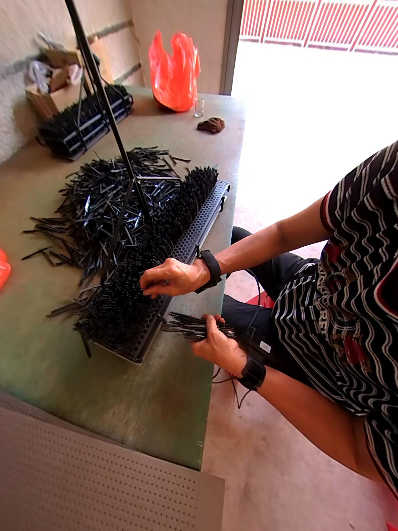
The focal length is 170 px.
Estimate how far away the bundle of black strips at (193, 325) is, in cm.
35.5
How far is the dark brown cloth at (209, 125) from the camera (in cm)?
92.2
